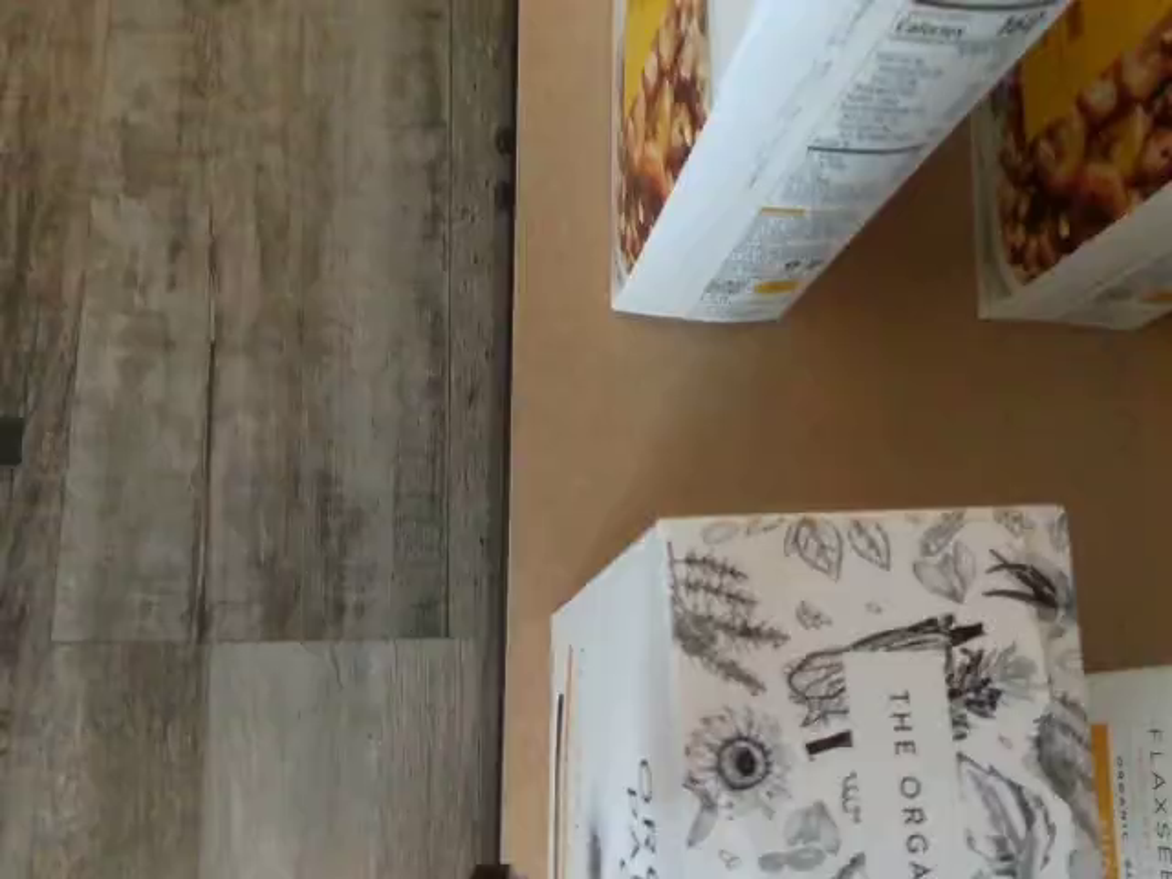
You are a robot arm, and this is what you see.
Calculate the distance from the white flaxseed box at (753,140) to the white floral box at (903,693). 14 cm
